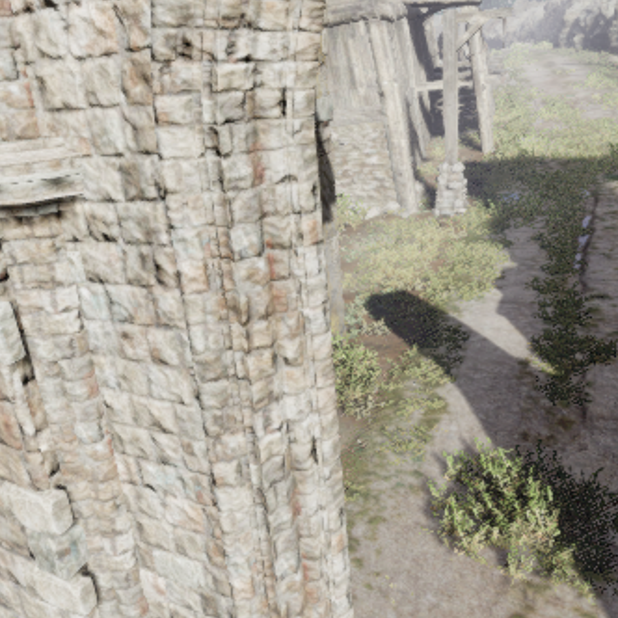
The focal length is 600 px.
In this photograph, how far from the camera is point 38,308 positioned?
4.37 metres

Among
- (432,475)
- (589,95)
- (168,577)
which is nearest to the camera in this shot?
(168,577)

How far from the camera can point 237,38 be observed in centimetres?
304

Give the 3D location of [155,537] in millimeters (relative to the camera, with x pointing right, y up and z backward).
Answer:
(-1303, -1906, -5122)

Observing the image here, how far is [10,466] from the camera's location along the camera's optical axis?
4.90m

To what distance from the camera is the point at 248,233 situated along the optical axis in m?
3.48

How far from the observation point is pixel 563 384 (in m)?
8.54

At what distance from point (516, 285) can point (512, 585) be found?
6.32 metres

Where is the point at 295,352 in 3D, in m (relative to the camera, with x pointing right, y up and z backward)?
(-0.10, -0.27, -3.91)

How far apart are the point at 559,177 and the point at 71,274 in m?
15.0

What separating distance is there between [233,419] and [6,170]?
218 centimetres

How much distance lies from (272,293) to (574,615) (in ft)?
14.4

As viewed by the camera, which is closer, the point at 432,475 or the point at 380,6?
the point at 432,475

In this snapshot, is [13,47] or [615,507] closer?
[13,47]

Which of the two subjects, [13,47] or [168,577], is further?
[168,577]

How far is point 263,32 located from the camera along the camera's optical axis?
313 cm

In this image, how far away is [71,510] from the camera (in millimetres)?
5005

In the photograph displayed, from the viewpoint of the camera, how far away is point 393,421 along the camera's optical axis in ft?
27.6

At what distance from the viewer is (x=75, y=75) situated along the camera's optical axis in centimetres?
365

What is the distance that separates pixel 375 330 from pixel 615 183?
890 cm

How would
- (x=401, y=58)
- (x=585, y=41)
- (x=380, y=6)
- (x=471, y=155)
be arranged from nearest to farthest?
(x=380, y=6) → (x=401, y=58) → (x=471, y=155) → (x=585, y=41)

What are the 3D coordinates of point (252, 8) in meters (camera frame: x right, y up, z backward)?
(-0.30, 1.57, -3.01)

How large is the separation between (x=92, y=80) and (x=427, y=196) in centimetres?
1350
